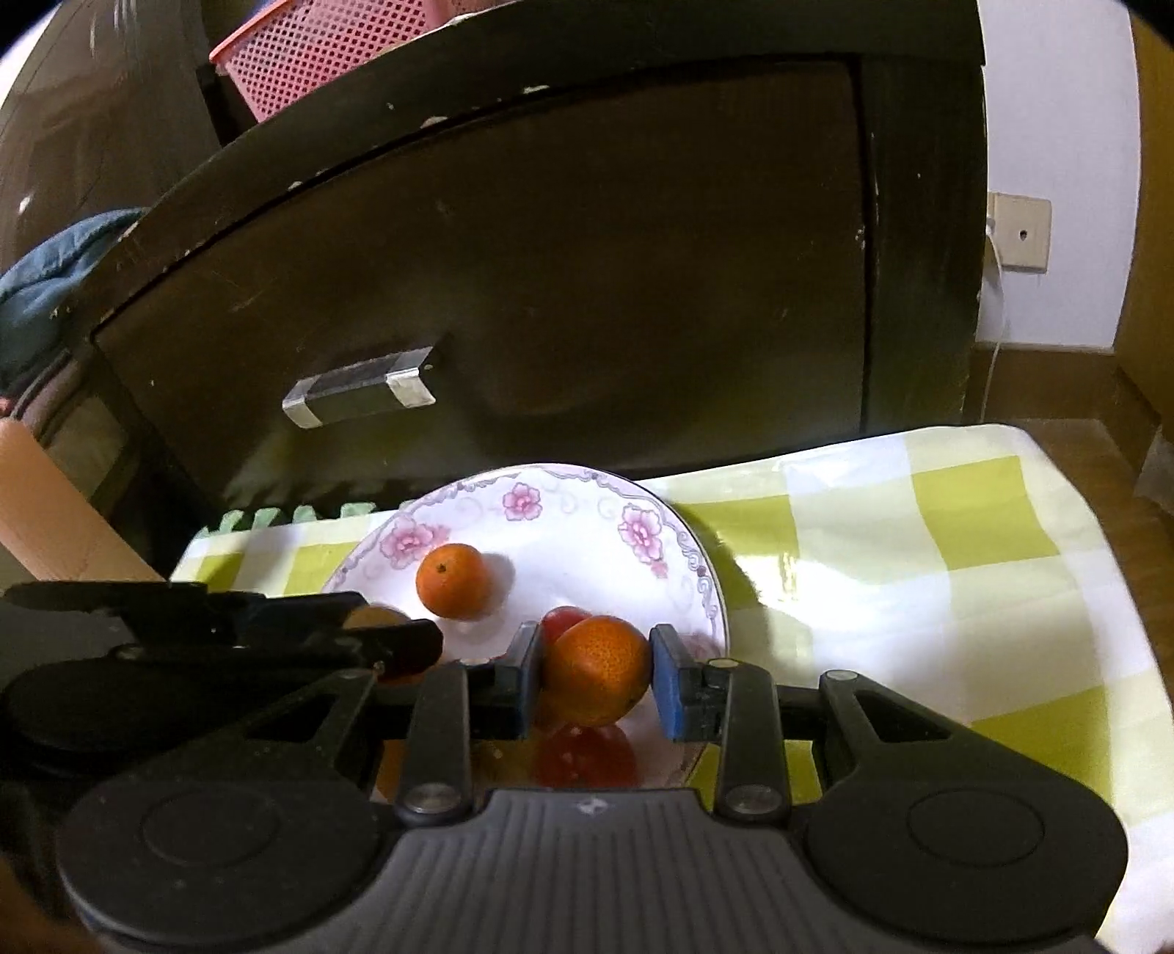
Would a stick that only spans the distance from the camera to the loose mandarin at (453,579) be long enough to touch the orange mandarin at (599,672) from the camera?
yes
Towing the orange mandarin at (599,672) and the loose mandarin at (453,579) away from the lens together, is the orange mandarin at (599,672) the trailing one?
yes
